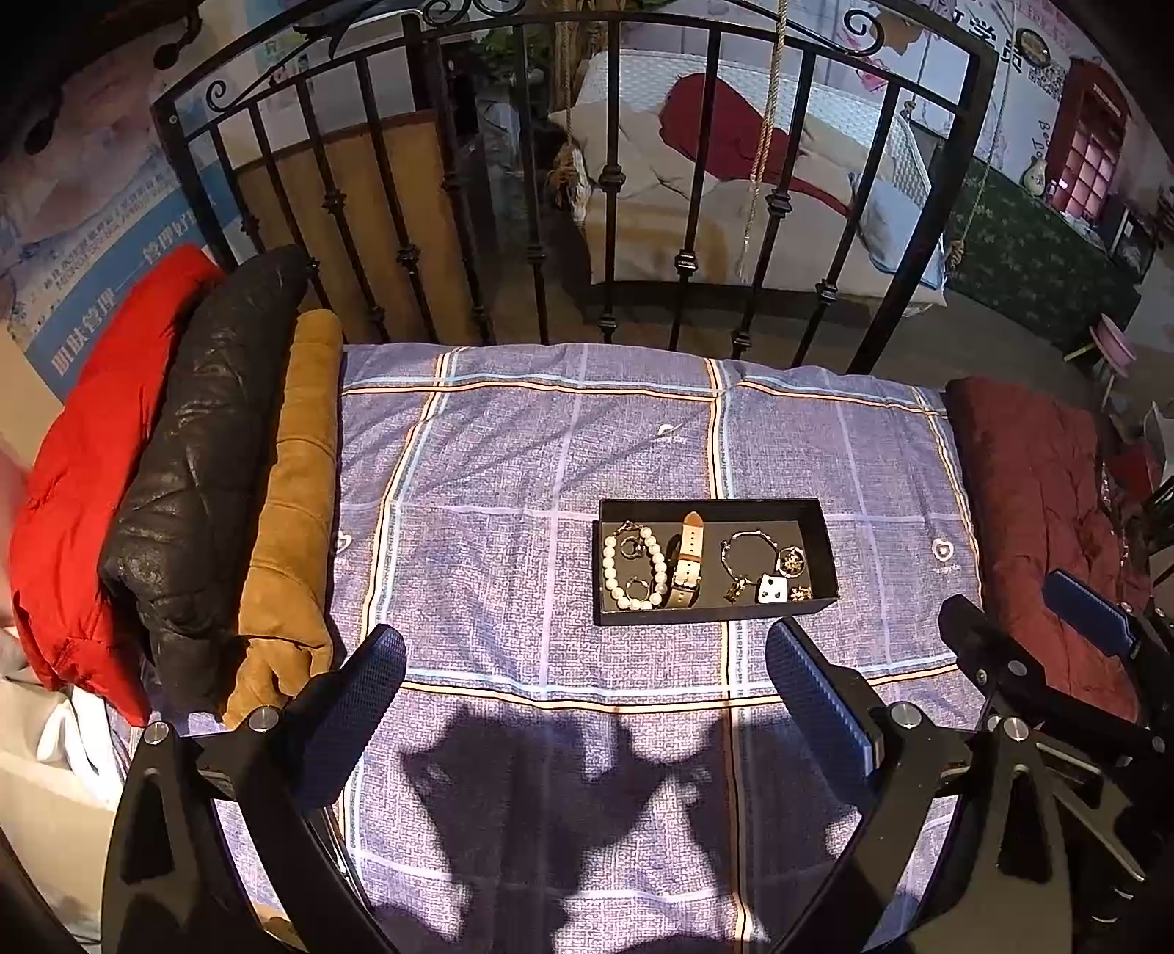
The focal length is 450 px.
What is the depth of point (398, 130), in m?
0.45
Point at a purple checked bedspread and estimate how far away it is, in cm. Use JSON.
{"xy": [560, 783], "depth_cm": 28.0}
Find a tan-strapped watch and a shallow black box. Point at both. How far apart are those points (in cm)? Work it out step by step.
Tan-strapped watch: at (687, 574), depth ≈ 32.0 cm
Shallow black box: at (792, 521), depth ≈ 40.2 cm
Offset across the image ≈ 12.9 cm
Depth offset = 40.2 - 32.0 = 8.2 cm
Straight-line distance = sqrt(offset across the image^2 + depth offset^2) = sqrt(12.9^2 + 8.2^2) = 15.3 cm
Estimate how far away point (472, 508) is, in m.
0.40
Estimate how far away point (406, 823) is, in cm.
25.2
